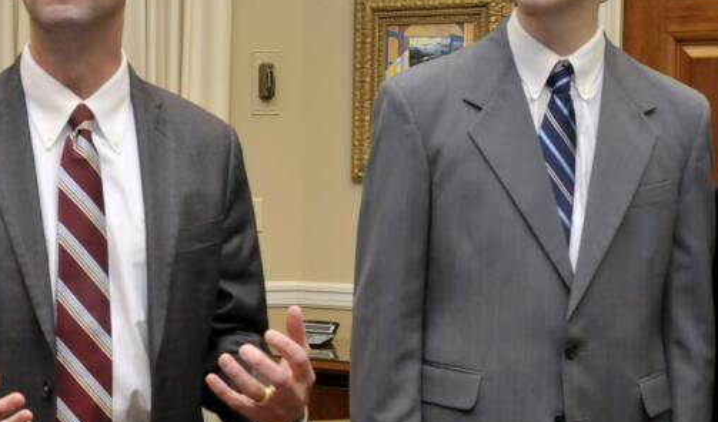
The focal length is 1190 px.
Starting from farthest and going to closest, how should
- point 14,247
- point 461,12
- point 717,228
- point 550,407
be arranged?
point 461,12, point 717,228, point 550,407, point 14,247

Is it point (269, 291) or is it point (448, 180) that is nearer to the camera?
point (448, 180)

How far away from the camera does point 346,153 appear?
449 cm

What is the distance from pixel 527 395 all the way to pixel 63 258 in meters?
0.69

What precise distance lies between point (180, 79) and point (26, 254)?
288cm

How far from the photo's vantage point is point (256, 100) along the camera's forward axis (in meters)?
4.46

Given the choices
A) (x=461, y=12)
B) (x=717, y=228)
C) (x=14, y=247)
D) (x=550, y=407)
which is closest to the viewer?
(x=14, y=247)

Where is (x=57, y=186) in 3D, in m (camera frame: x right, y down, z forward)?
(-0.39, -0.03, 1.51)

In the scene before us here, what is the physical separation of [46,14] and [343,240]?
3048 mm

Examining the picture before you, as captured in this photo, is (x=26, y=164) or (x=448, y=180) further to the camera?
(x=448, y=180)

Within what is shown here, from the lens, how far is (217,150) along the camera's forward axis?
1.63 metres

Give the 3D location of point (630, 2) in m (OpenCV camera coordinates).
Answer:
(0.90, -0.71, 4.24)

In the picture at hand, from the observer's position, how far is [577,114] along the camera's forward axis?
6.12 ft

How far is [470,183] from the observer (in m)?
1.77

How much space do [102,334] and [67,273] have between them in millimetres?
90

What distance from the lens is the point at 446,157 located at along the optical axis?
177 centimetres

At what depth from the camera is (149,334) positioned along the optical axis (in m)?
1.50

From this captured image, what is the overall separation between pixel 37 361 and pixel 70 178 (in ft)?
0.79

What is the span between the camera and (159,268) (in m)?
1.51

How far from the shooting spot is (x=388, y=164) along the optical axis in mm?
1775

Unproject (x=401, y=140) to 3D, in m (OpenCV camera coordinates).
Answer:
(0.06, -0.10, 1.78)

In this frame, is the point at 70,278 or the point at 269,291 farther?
the point at 269,291

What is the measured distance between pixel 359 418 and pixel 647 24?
9.33 feet
